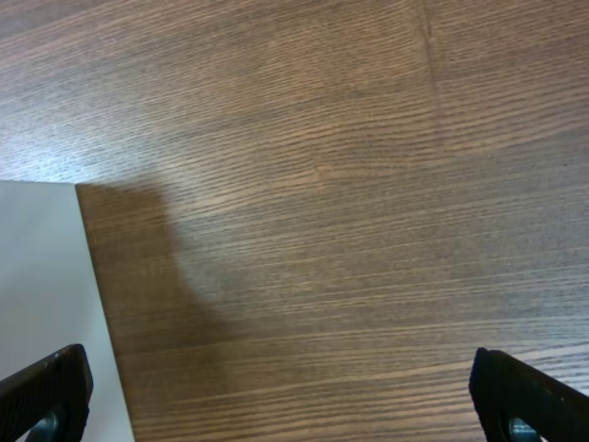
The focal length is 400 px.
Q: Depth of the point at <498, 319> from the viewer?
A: Roughly 23.3 cm from the viewpoint.
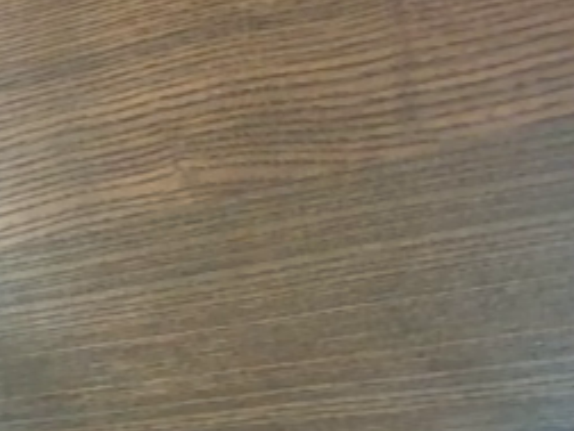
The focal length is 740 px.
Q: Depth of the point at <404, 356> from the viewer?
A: Roughly 24.3 cm from the viewpoint.
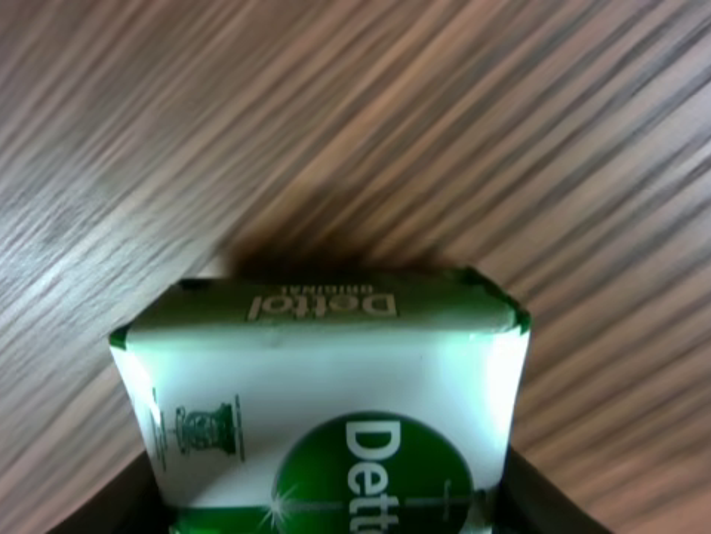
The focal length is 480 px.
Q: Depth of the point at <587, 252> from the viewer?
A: Roughly 8.3 cm from the viewpoint.
